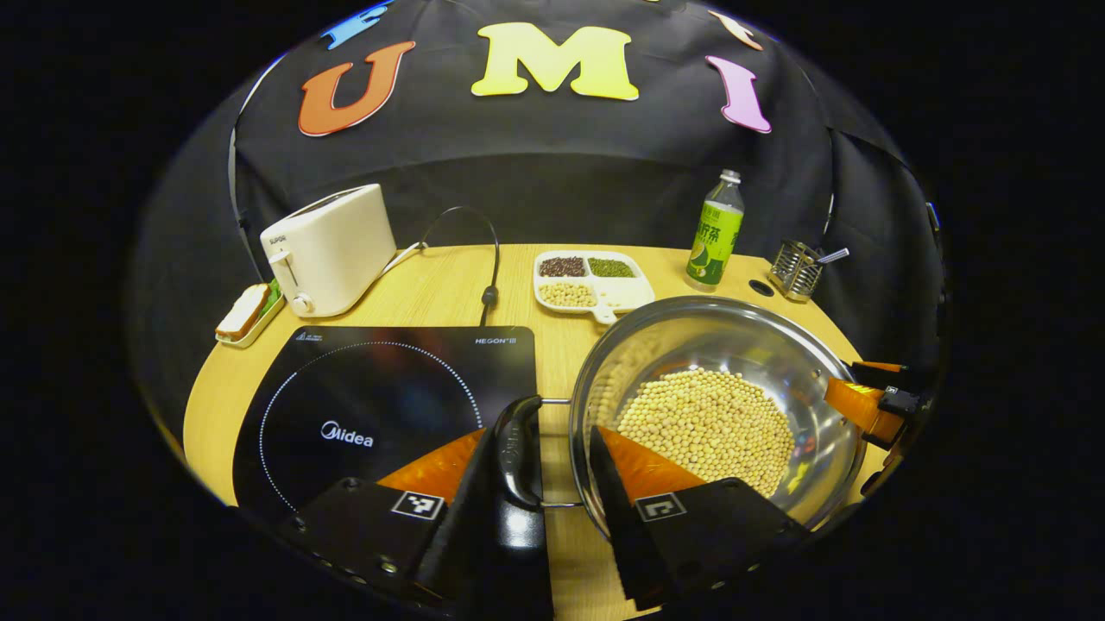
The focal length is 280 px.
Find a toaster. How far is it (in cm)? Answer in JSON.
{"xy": [328, 250], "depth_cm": 25.5}
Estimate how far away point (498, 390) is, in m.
0.187
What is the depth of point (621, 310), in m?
0.303
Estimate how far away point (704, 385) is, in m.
0.212
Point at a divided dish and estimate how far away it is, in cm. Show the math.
Pixel: (591, 280)
Endpoints: (534, 285), (652, 289)
Span in the image = sqrt((652 - 534)**2 + (289 - 285)**2) = 118 px
True span ~ 15.4 cm
Distance = focal length * true span / span in the image = 280 * 15.4 / 118 = 36.5 cm
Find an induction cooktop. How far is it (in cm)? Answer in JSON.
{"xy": [380, 406], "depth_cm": 16.1}
